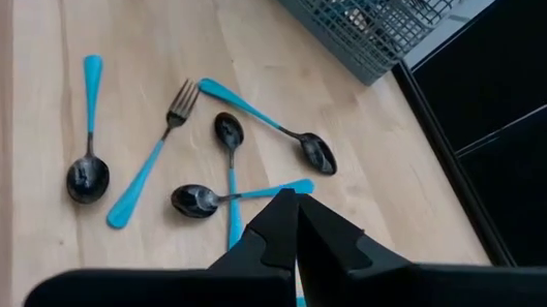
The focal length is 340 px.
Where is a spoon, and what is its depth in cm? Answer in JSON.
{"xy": [318, 155], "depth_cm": 40.8}
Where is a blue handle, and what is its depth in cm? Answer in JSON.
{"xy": [93, 60], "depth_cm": 35.8}
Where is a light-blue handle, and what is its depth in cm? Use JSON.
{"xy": [121, 212], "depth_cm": 29.6}
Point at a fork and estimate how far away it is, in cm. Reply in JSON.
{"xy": [183, 103], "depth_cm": 37.7}
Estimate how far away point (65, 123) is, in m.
0.315
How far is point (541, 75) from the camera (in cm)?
116.9
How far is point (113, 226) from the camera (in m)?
0.289
